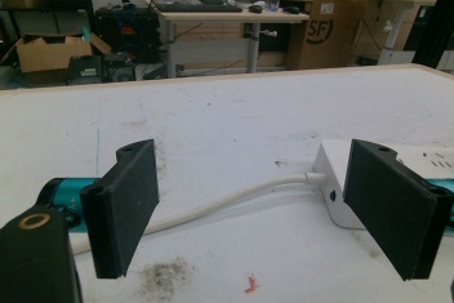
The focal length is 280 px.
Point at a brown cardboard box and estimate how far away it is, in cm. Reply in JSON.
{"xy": [323, 38], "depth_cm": 256.5}
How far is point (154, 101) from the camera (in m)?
0.395
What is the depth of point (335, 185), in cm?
22.0
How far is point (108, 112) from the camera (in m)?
0.358
